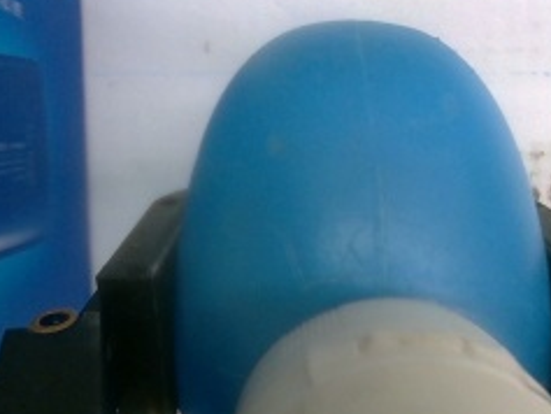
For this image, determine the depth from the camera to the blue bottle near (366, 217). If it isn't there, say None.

7.2 centimetres

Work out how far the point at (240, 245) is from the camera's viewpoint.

7.6 centimetres

